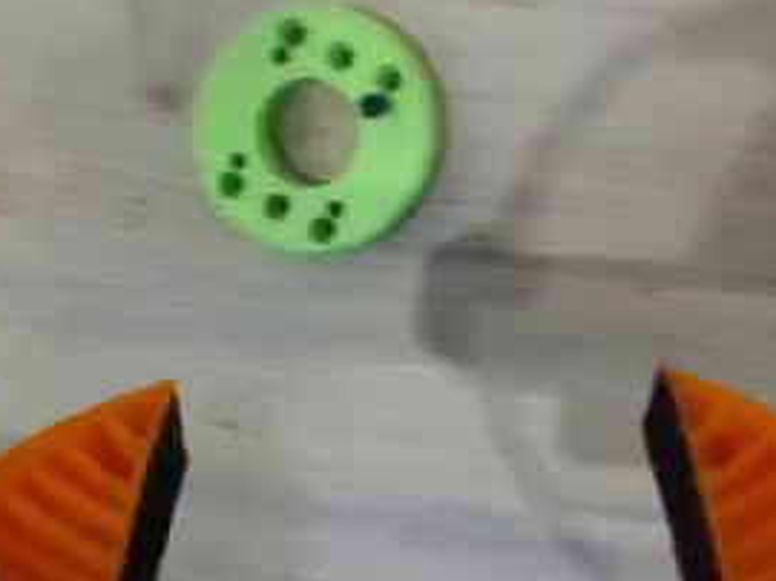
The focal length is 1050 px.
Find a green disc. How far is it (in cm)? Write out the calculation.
Location: (334, 47)
Opposite edges: (317, 4), (317, 254)
Size in pixels = 254 − 4 = 250 px
Actual size ≈ 8.6 cm
Depth = focal length × actual size ÷ size in pixels = 1050 × 8.6 ÷ 250 = 36.1 cm
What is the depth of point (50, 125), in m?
0.415
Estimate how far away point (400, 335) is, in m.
0.399
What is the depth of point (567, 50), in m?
0.364
